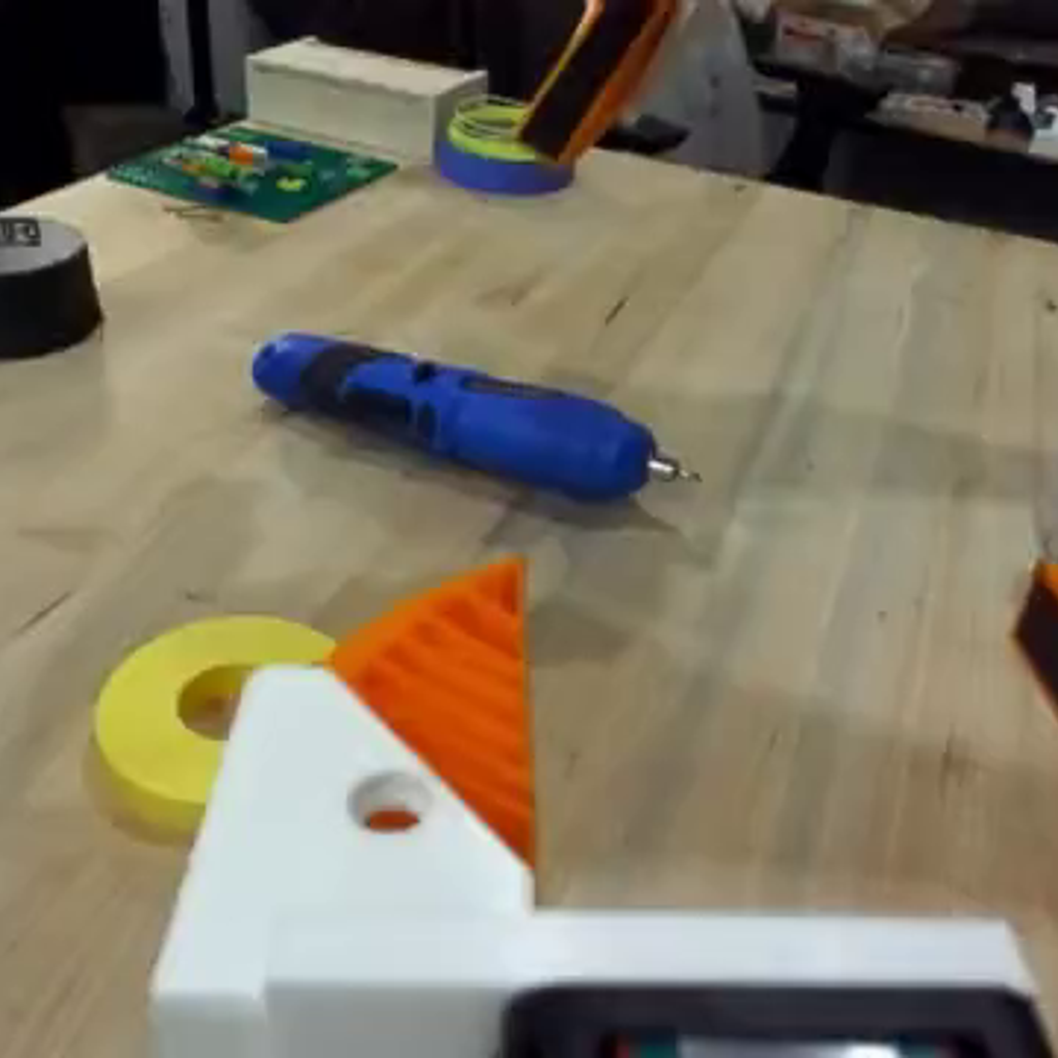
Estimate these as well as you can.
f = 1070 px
The straight-line distance between the green board @ column 310, row 174 and the yellow disc @ column 186, row 671 is 569 millimetres.
The straight-line distance between the black tape roll @ column 10, row 283 and the blue screwdriver @ column 551, row 439 is 296 millimetres.
A gripper closing on the blue screwdriver @ column 551, row 439 needs an opening of about 41 millimetres.
Along the camera's viewing axis, the yellow disc @ column 186, row 671 is 373 millimetres out.
The estimate for the length of the blue screwdriver @ column 551, row 439 is 225 millimetres.
